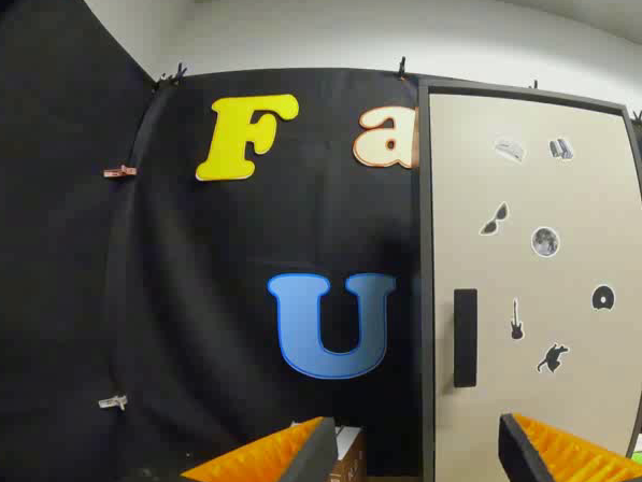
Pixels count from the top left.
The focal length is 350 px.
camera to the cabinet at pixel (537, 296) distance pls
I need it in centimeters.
40.4cm
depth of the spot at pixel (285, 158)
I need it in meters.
0.934m
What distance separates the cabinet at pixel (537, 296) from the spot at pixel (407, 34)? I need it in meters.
1.192m
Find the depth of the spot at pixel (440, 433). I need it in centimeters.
40.2cm
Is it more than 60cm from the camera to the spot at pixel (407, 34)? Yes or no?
yes
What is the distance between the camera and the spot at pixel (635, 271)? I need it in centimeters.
36.6cm
